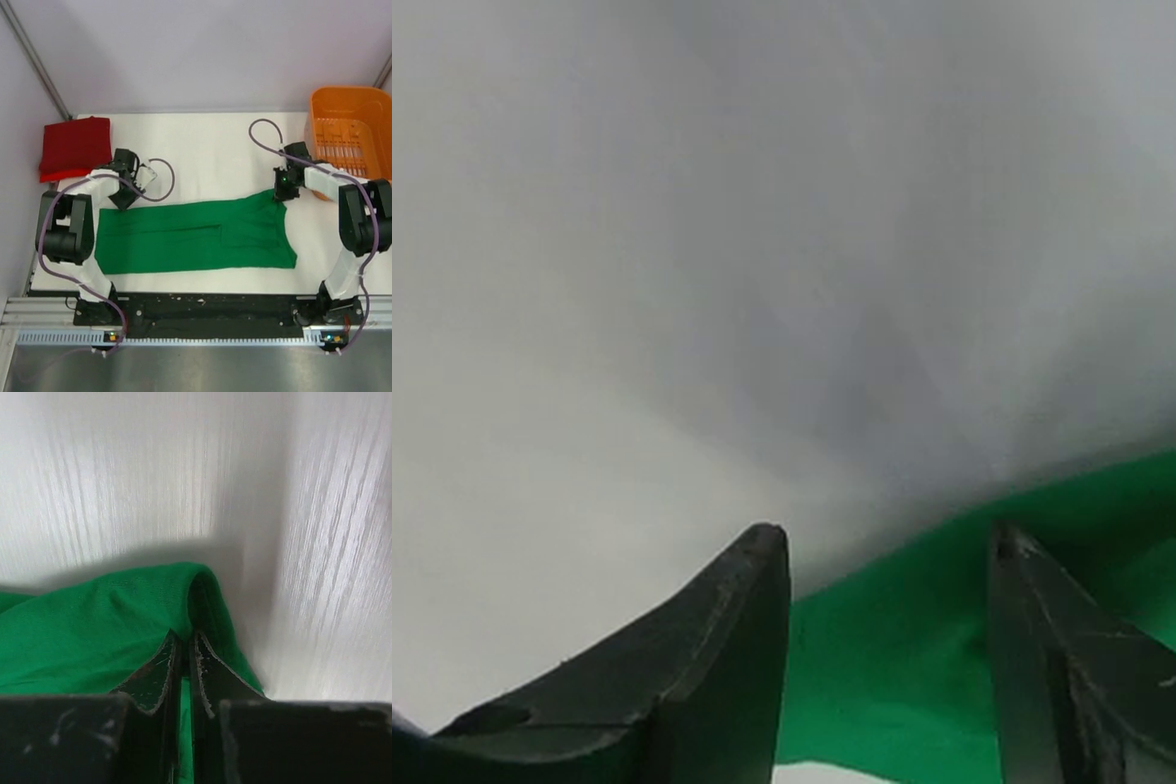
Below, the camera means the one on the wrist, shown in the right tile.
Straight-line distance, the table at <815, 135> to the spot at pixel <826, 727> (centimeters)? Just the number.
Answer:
12.1
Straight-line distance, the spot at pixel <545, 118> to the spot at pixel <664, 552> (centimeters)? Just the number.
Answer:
9.3
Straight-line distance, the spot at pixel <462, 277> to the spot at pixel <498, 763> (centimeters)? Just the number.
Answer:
13.3
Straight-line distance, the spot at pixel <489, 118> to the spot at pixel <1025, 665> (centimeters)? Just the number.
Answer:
10.5
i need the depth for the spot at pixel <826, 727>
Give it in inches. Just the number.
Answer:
7.4
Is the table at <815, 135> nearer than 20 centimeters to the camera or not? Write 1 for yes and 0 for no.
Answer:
1
